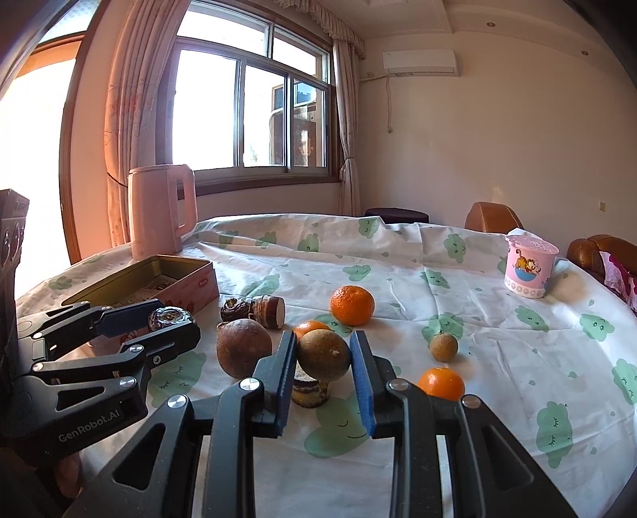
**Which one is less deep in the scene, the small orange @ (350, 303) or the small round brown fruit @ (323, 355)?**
Of the small round brown fruit @ (323, 355) and the small orange @ (350, 303), the one nearer the lens is the small round brown fruit.

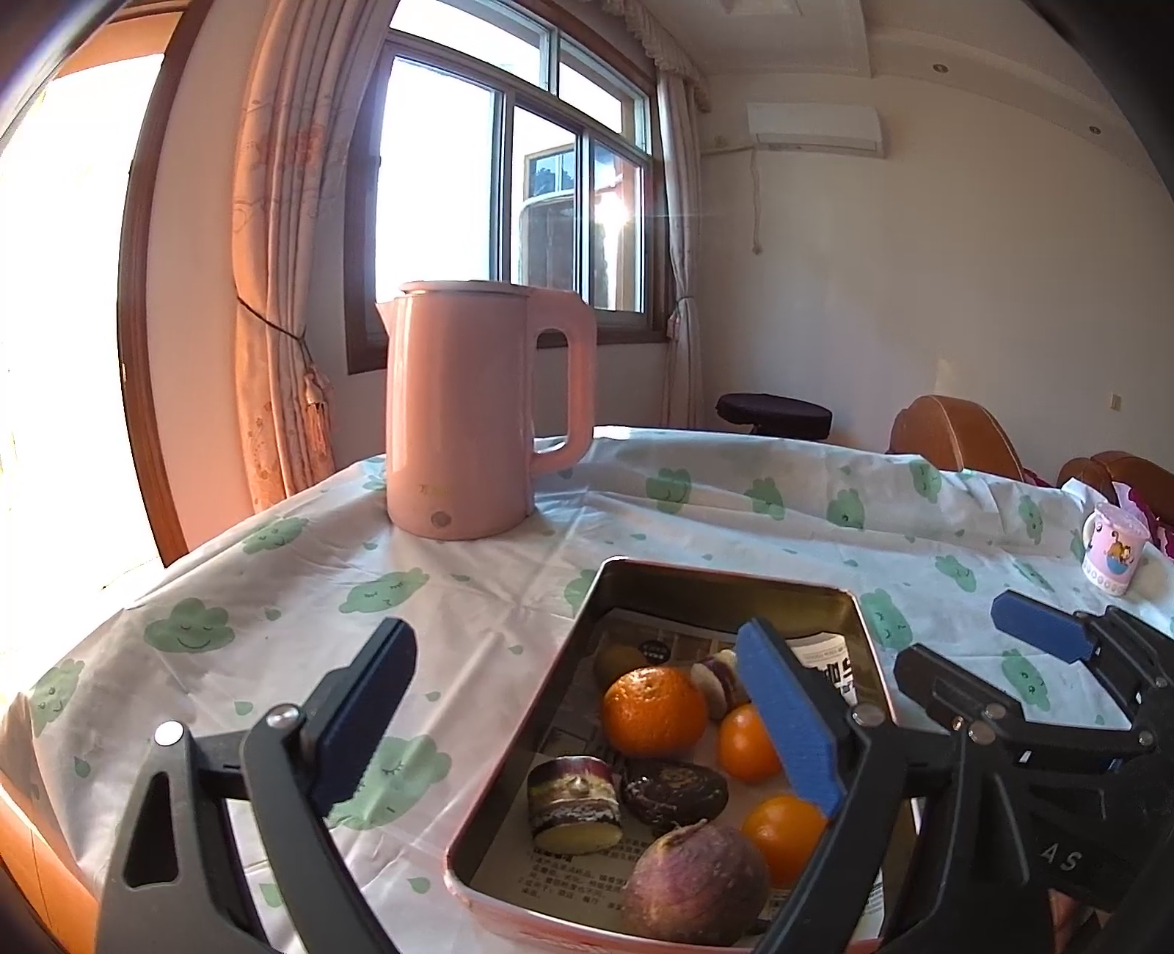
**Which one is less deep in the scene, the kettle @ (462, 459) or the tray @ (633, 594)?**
Of the tray @ (633, 594) and the kettle @ (462, 459), the one nearer the lens is the tray.

